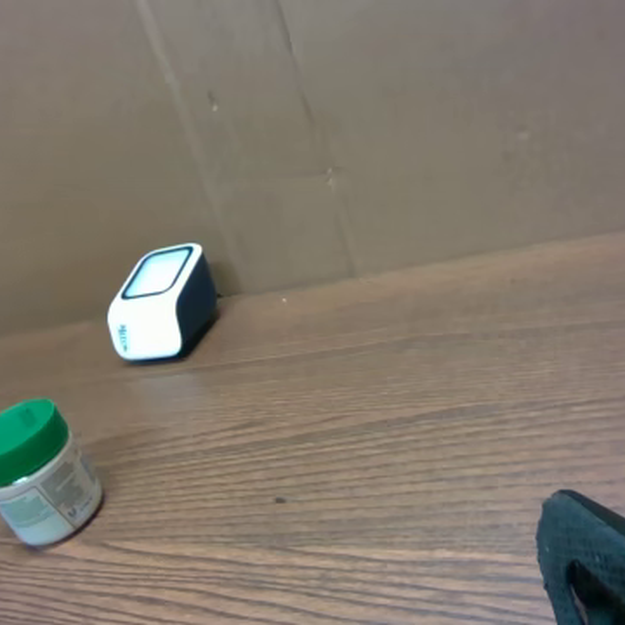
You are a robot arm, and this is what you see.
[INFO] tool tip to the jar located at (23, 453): 0.32 meters.
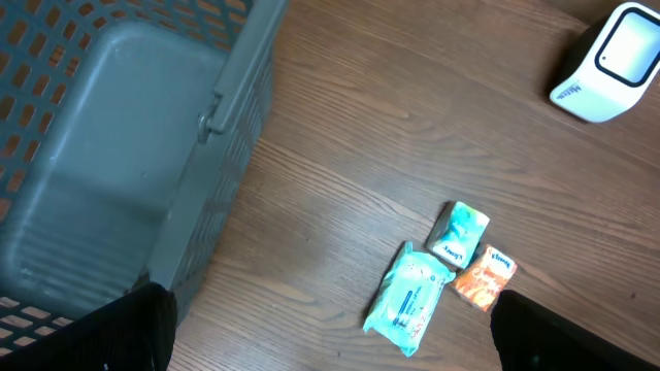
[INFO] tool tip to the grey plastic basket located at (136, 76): 0.45 meters.
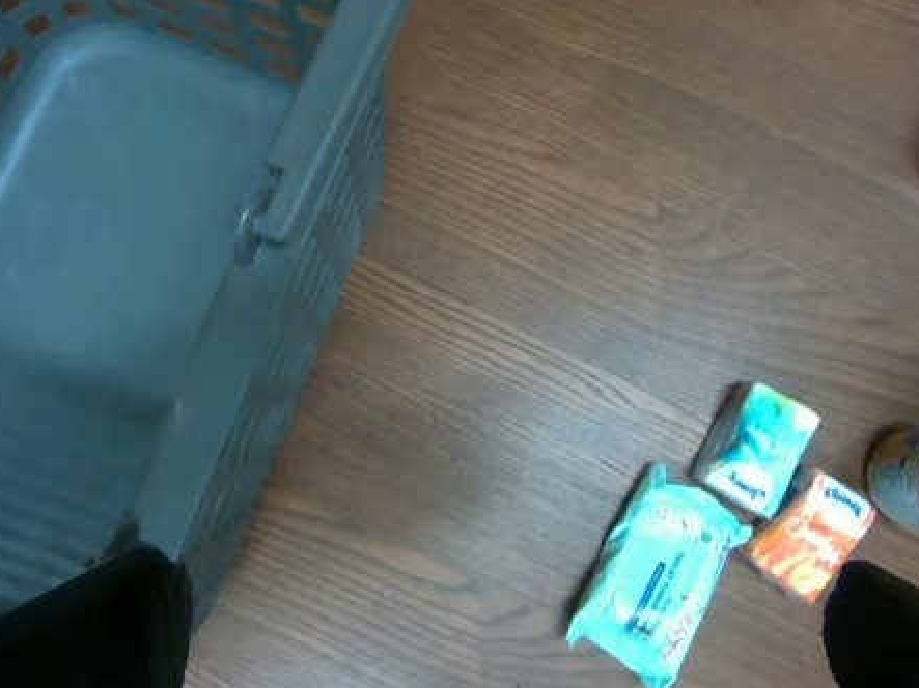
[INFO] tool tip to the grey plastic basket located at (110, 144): 0.44 meters.
